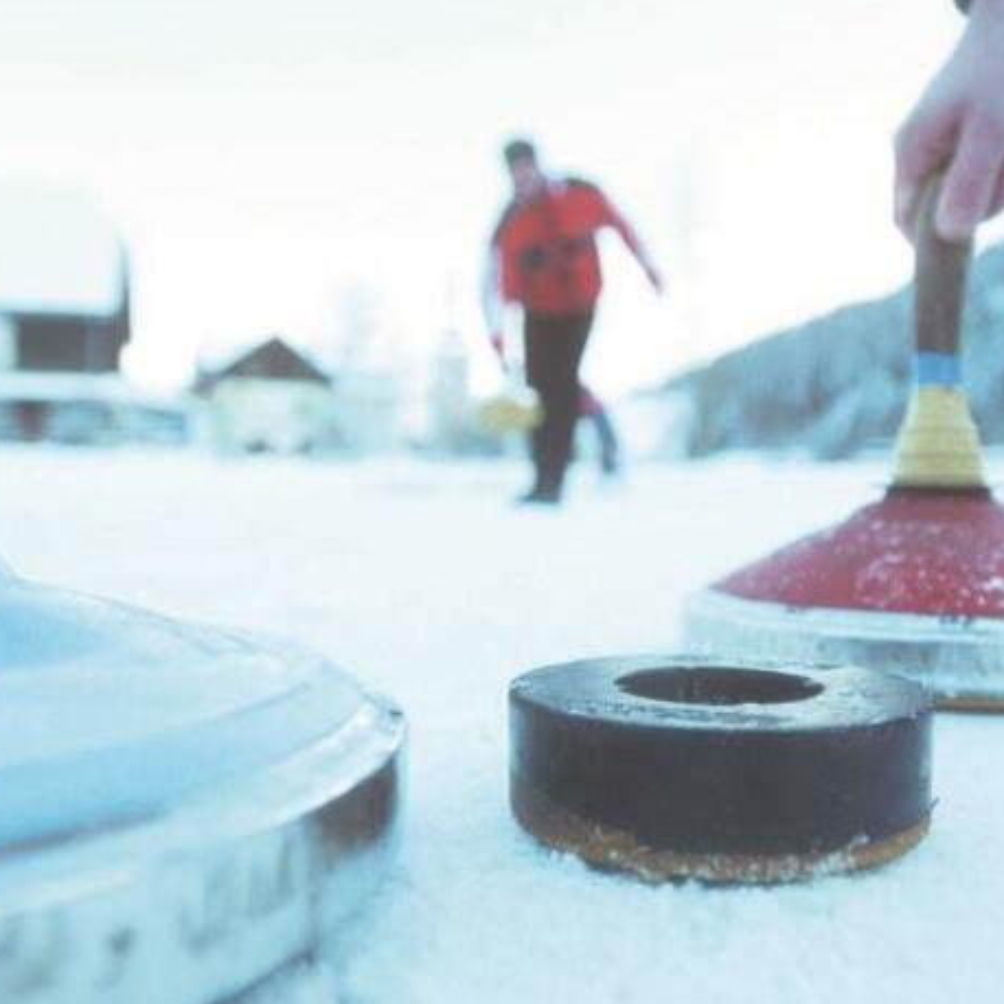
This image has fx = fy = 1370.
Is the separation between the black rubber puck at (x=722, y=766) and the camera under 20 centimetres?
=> No.
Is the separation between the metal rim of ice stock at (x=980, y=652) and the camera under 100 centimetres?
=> Yes.
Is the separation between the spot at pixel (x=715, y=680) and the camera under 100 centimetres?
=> Yes.
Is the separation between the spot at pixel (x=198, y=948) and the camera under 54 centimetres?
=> Yes.
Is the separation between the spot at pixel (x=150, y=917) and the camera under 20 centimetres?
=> No.
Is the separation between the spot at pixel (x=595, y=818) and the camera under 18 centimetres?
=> No.
